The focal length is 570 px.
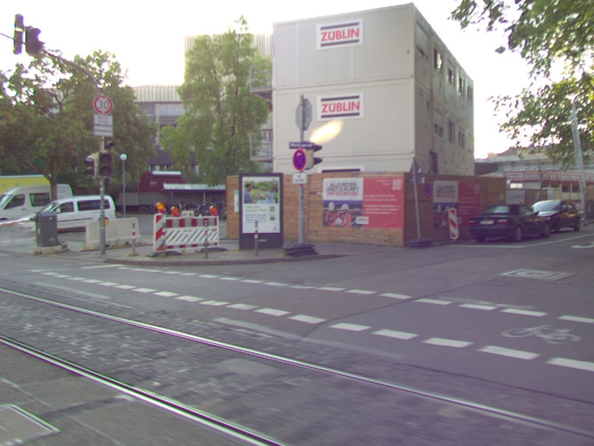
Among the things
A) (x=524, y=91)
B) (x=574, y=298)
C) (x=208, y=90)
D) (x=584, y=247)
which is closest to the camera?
(x=574, y=298)

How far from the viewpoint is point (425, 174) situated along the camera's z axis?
1982cm

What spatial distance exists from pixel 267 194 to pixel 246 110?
26890 mm

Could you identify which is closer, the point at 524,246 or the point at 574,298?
the point at 574,298

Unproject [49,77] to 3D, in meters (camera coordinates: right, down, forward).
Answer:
(-13.44, -7.75, 31.95)

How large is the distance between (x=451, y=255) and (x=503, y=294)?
665cm

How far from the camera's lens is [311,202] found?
21332 mm

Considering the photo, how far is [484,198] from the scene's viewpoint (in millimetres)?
22921

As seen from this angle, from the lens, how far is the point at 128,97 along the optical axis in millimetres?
48709

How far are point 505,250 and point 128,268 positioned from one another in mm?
10529

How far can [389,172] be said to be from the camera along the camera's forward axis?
19362 mm

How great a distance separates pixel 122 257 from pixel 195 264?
415 cm

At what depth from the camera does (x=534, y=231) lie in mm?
20566

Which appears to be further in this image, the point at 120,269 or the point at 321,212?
the point at 321,212

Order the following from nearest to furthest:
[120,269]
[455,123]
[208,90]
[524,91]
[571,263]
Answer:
1. [571,263]
2. [120,269]
3. [455,123]
4. [208,90]
5. [524,91]

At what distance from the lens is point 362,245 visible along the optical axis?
19.8m

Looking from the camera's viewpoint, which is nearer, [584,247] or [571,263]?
[571,263]

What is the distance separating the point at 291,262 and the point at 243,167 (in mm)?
29679

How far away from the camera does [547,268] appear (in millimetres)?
12286

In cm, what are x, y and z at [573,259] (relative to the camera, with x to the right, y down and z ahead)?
(677, 88, 1358)

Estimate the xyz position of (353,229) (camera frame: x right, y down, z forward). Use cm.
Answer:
(206, 23, 2041)

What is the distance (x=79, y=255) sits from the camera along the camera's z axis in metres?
19.1

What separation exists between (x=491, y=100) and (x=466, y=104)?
66.0 feet
